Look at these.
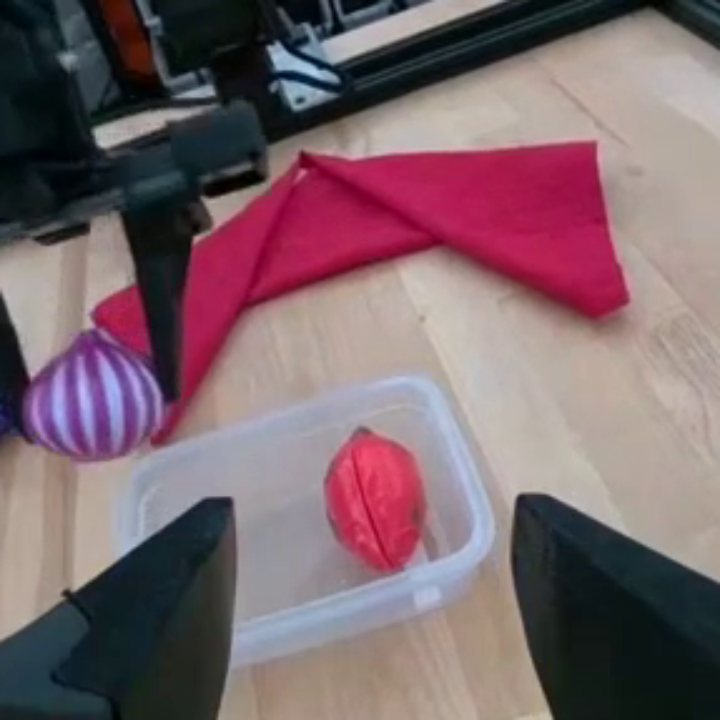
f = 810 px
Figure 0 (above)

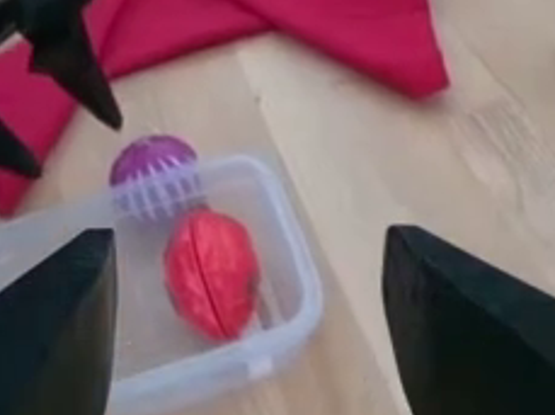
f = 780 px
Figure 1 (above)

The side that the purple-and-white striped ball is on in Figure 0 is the left.
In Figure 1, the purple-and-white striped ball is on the left.
